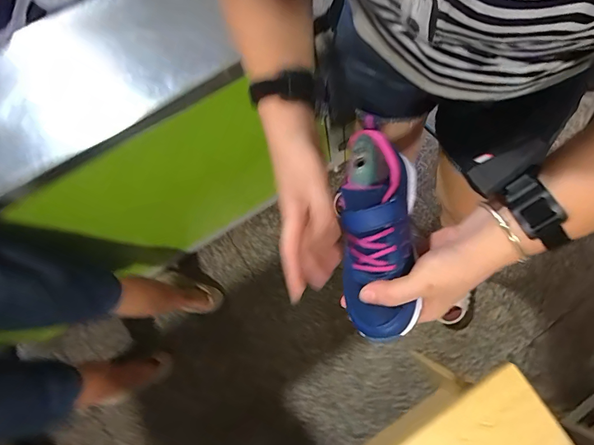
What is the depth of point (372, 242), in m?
0.341
